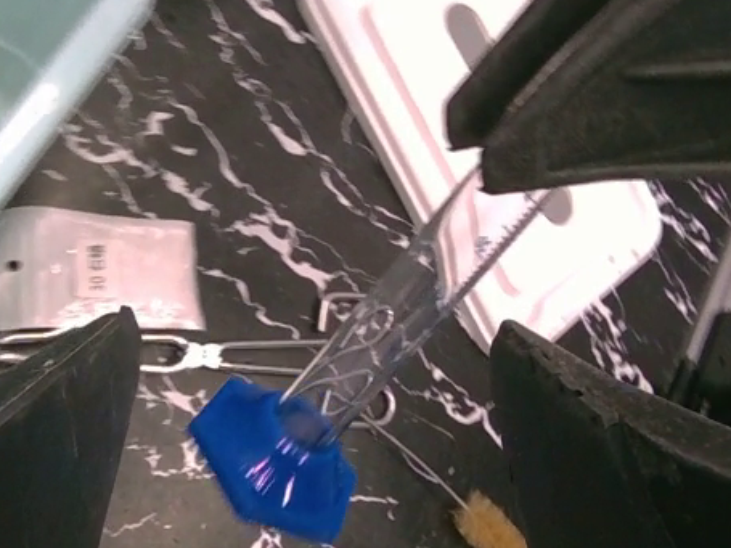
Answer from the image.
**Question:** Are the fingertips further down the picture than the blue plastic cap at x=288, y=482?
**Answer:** no

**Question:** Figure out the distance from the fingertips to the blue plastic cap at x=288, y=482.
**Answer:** 6.0 cm

